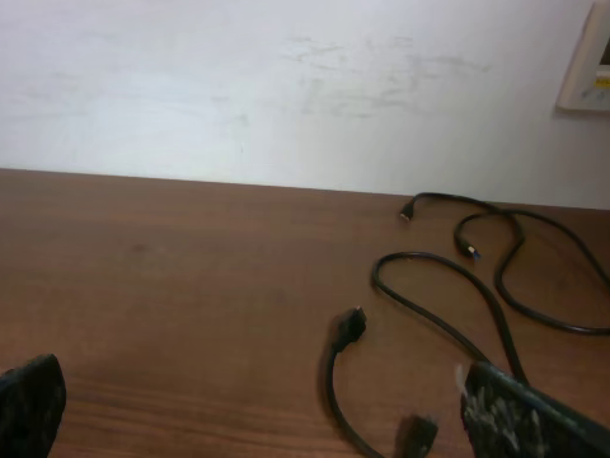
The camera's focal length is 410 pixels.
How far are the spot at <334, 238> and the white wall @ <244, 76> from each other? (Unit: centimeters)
25.4 centimeters
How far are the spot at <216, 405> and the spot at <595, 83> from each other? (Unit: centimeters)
58.5 centimeters
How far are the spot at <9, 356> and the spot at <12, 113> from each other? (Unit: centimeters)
44.6 centimeters
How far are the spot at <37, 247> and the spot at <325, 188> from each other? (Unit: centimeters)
39.5 centimeters
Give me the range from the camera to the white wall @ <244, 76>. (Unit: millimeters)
557 millimeters
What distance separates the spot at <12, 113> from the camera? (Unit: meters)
0.582 meters
